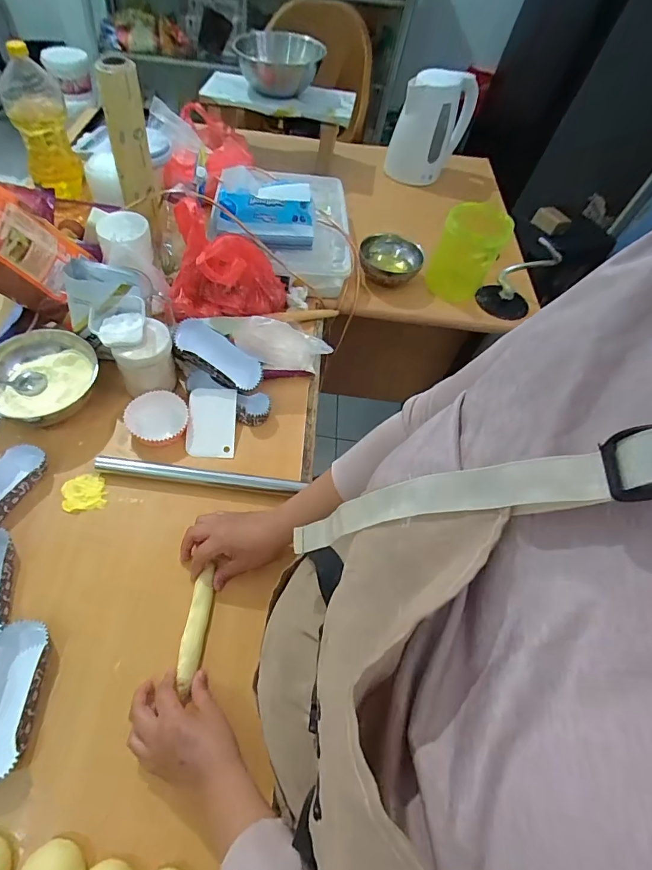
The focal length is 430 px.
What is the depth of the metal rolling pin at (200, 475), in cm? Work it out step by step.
Opposite edges: (94, 462), (300, 490)
Physical size ≈ 30.3 cm
Apparent size = √((300 − 94)² + (490 − 462)²) = 208 px
Distance = focal length × physical size / apparent size = 430 × 30.3 / 208 = 62.6 cm
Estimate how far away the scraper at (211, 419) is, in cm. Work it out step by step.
Opposite edges: (211, 388), (211, 458)
Physical size ≈ 11.1 cm
Apparent size = 458 − 388 = 70 px
Distance = focal length × physical size / apparent size = 430 × 11.1 / 70 = 68.2 cm
